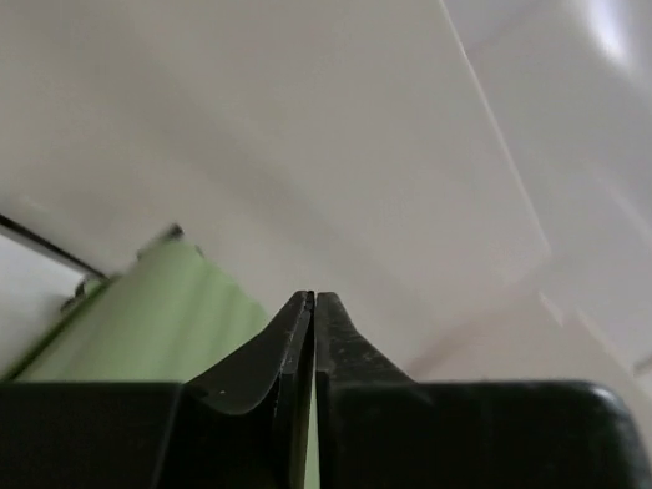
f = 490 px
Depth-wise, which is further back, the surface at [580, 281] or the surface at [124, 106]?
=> The surface at [580, 281]
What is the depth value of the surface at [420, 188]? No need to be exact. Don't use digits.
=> Seventy-six centimetres
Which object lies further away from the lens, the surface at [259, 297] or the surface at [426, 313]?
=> The surface at [426, 313]
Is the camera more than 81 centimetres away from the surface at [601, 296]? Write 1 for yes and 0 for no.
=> 1
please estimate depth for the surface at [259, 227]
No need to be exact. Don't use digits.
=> Seventy-three centimetres
